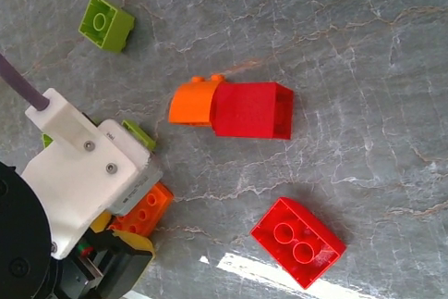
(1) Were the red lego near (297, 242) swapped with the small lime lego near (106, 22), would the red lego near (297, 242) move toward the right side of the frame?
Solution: no
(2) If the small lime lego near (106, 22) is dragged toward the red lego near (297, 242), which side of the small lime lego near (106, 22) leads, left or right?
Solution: right
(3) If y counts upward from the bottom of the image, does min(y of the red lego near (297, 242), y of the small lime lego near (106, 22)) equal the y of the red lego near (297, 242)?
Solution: yes
